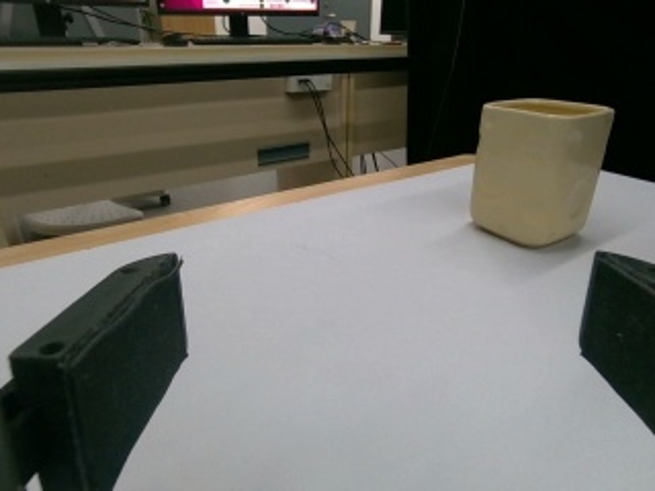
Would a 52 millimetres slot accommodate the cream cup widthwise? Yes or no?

No

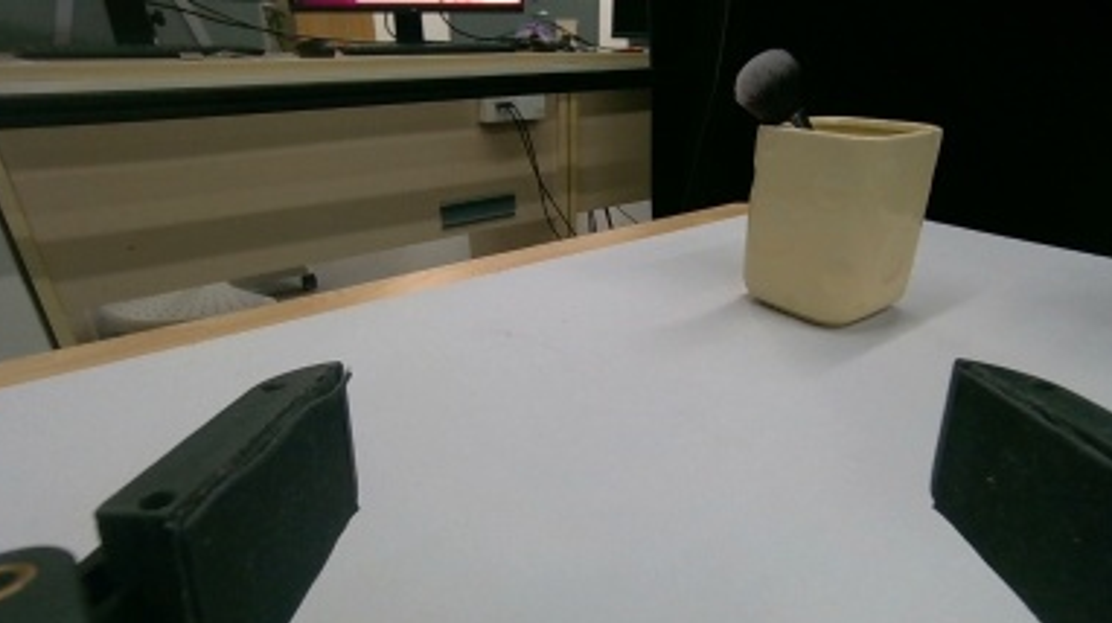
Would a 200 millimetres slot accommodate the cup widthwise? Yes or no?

Yes

